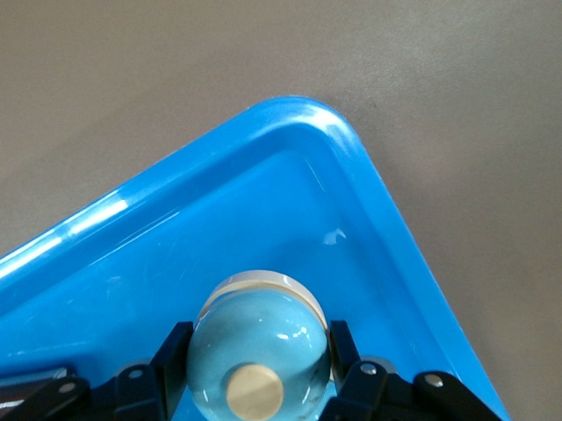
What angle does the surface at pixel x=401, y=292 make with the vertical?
18°
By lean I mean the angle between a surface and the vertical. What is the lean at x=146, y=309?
90°
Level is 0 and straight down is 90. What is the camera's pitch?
84°
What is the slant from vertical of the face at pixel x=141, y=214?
17°
